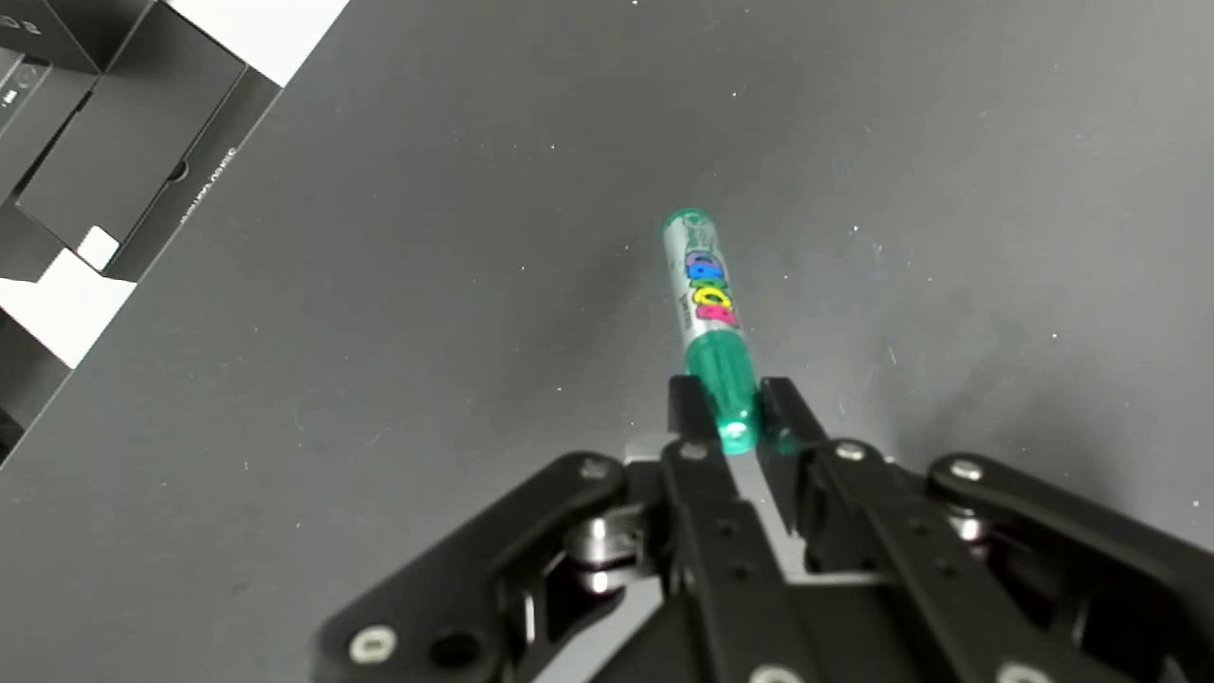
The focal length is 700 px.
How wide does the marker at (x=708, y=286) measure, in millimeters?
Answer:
16
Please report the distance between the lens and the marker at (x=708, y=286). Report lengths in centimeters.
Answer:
20.0
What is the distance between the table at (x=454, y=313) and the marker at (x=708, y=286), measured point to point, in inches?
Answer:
7.9
